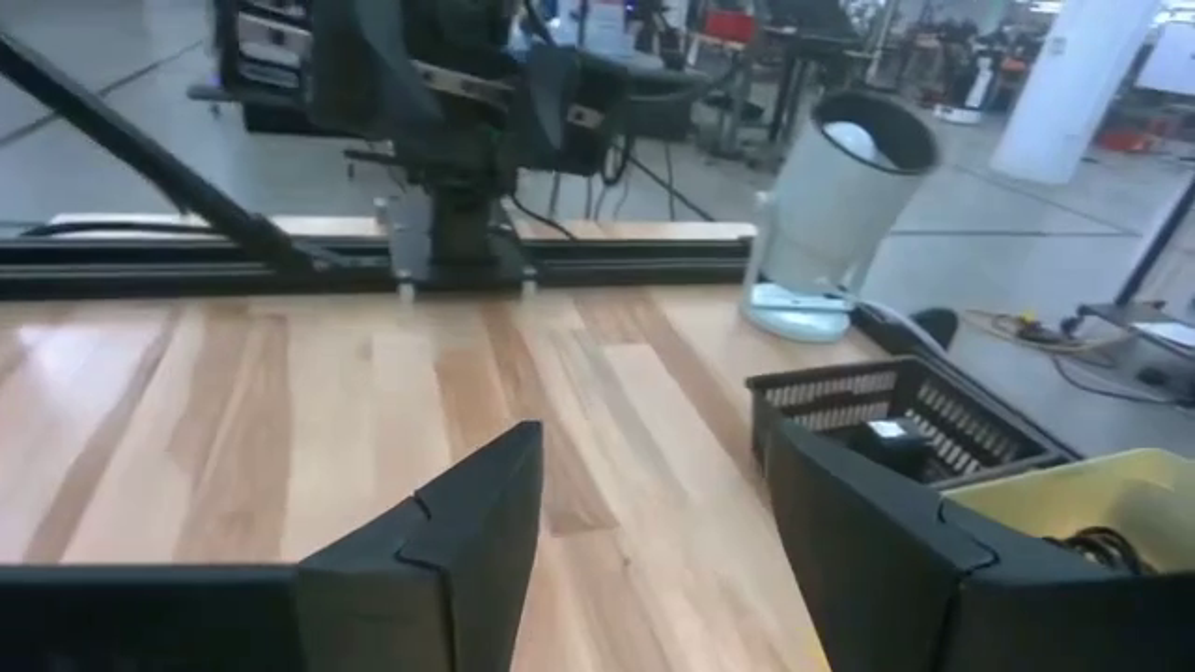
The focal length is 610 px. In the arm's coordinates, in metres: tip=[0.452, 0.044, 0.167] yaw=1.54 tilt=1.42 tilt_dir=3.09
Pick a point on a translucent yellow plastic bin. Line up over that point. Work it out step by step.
Translucent yellow plastic bin: pixel (1126, 491)
Where the gripper would land: below the picture
Gap right in the picture ≈ 0.325 m
Gap up in the picture ≈ 0.182 m
Picture right, in the arm's axes = (cos(yaw), sin(yaw)) = (cos(1.54), sin(1.54)) = (0.031, 1.000)
Picture up, in the arm's axes = (-sin(yaw), cos(yaw)) = (-1.000, 0.031)
Move = gap right × picture right + gap up × picture up = 0.325 × (0.031, 1.000) + 0.182 × (-1.000, 0.031) = (-0.172, 0.331) m
Goal = tip + move = (0.452, 0.044) + (-0.172, 0.331) = (0.280, 0.375) m
Distance to move = √((-0.172)² + 0.331²) = 0.373 m
Lined up before moving (within 0.02 m)? 0.373 ≥ 0.02, so no
